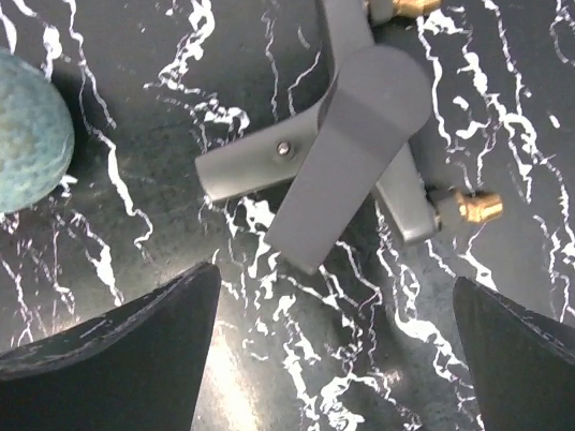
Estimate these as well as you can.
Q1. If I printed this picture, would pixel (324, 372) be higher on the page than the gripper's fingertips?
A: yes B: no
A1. B

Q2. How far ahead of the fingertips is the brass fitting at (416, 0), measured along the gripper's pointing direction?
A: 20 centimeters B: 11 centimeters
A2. A

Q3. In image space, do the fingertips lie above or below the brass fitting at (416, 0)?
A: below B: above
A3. A

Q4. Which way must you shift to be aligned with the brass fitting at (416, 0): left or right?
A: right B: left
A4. A

